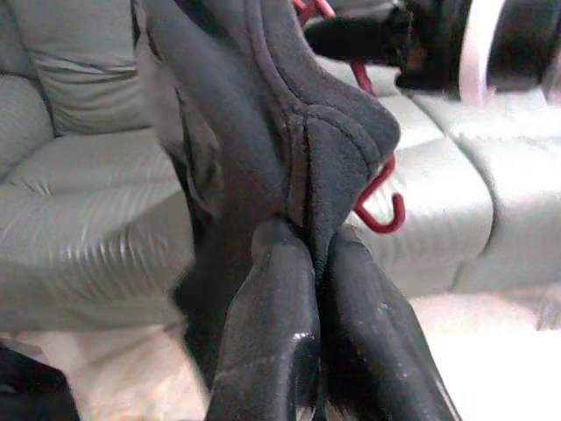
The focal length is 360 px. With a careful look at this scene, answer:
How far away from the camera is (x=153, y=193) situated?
2.346 feet

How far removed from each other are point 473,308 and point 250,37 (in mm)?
987

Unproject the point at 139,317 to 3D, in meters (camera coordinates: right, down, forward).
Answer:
(-0.327, 0.239, 0.799)

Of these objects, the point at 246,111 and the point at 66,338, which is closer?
the point at 246,111

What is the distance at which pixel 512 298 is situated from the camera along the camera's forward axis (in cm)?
91.5

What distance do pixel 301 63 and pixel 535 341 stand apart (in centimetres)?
100.9

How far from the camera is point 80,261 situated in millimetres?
645

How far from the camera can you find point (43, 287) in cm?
66.3

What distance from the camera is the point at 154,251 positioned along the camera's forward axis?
25.37 inches

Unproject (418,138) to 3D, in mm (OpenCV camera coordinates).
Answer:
(301, -164, 795)

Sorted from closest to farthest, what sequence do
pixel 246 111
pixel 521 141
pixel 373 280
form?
pixel 373 280 → pixel 246 111 → pixel 521 141

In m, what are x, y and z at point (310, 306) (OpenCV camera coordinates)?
(0.005, 0.016, 0.061)

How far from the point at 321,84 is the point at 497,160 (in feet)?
2.428

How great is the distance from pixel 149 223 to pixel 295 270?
0.645 meters

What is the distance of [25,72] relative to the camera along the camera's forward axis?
0.928m

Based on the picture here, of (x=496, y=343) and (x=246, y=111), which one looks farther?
(x=496, y=343)

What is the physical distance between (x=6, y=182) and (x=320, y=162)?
0.948 meters

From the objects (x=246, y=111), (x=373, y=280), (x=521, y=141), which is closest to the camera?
(x=373, y=280)

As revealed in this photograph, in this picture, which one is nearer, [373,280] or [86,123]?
[373,280]

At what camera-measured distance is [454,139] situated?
786mm

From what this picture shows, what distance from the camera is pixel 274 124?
105mm

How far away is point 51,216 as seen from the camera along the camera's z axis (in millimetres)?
684

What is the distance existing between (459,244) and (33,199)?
0.858m
